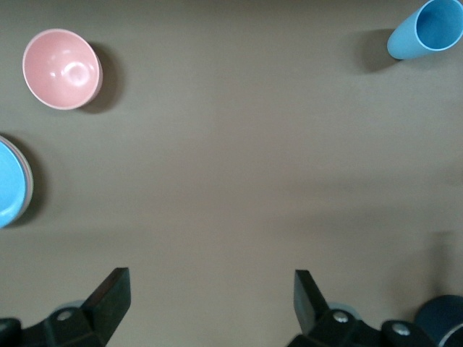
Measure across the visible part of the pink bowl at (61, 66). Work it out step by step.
Physical size ≈ 13.8 cm
Edge pixels: (35, 95), (88, 43)
Apparent size = √((88 - 35)² + (95 - 43)²) = 74 px
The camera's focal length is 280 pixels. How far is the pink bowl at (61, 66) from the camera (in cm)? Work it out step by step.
Depth = focal length × physical size / apparent size = 280 × 13.8 / 74 = 52.2 cm
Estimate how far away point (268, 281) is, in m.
0.60
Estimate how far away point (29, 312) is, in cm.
62.2
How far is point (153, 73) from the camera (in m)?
0.54
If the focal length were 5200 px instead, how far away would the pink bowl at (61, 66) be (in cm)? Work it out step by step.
Depth = focal length × physical size / apparent size = 5200 × 13.8 / 74 = 969.7 cm
